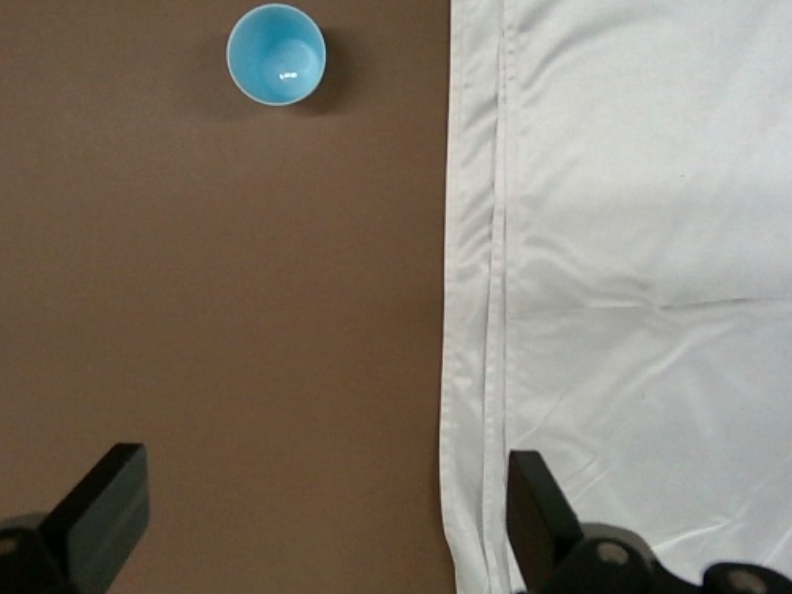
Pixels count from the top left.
Query: After a 0.2 metres push forward along its pointing axis, is the end effector still shy of the blue cup?
Result: Yes.
Query: How far is the blue cup displaced sideways from the gripper fingers? (Unit: metres) Just the number. Count right as positive.
Result: -0.070
